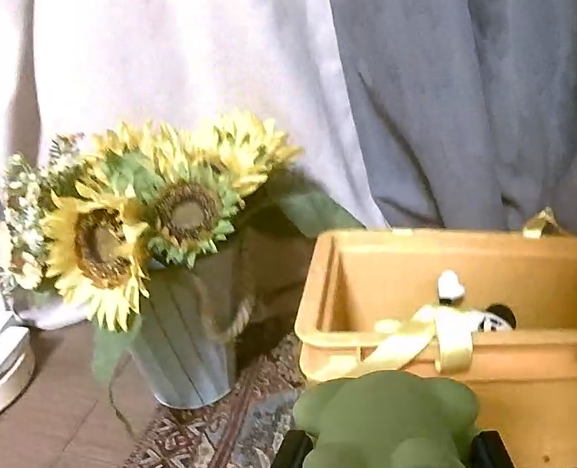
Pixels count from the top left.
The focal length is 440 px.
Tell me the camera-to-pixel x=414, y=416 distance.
~9.4 cm.
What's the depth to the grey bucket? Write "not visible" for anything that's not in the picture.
~36.9 cm.
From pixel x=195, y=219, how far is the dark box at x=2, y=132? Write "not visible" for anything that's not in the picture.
not visible
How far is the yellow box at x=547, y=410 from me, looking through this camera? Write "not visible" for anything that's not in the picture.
~26.1 cm.
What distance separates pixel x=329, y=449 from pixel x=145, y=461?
~33.7 cm.
